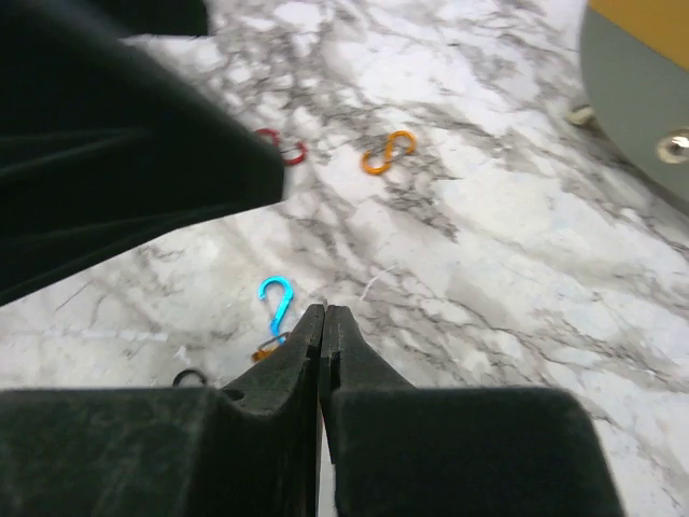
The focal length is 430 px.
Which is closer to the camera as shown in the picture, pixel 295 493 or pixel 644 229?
pixel 295 493

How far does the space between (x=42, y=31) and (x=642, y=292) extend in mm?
347

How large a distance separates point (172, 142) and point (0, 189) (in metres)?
0.030

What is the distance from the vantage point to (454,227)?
321 mm

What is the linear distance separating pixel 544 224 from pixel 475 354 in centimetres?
11.7

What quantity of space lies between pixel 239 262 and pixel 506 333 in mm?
196

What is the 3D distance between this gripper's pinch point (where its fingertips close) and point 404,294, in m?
0.158

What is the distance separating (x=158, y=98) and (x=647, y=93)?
32.1 centimetres

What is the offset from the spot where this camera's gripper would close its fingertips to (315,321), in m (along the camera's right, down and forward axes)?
(-0.002, -0.001, -0.026)

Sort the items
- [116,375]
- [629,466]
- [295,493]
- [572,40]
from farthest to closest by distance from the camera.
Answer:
[572,40] → [116,375] → [629,466] → [295,493]

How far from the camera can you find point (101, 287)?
31.0 centimetres

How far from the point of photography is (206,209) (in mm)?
98

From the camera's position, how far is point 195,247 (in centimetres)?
32.1

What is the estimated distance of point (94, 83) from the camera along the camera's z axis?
68mm

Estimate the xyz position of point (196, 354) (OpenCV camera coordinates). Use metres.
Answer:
(-0.102, 0.064, 0.287)

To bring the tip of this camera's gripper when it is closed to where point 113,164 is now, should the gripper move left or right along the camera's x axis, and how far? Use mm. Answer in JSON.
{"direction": "left", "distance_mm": 37}

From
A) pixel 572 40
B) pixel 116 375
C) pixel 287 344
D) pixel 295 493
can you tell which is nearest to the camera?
pixel 295 493

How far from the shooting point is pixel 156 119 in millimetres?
77

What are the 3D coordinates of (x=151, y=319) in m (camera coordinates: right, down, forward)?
(-0.138, 0.042, 0.298)

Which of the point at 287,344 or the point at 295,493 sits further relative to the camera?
the point at 287,344

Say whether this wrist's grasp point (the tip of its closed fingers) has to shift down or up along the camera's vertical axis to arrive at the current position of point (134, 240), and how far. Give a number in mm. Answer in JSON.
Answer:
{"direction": "up", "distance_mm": 23}

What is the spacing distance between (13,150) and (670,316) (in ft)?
1.167

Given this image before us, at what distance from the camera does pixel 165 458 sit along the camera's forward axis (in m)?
0.031

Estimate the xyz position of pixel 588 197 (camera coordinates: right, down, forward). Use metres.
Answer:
(0.189, -0.049, 0.328)

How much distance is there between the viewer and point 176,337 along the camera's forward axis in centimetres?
29.2

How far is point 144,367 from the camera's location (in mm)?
284

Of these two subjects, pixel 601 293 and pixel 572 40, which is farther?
pixel 572 40
